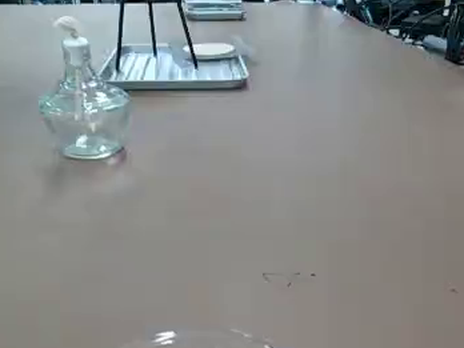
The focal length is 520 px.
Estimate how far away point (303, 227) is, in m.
0.360
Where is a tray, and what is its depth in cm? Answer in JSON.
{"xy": [168, 72], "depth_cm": 72.8}
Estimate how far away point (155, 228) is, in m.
0.354
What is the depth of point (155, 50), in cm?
85.6
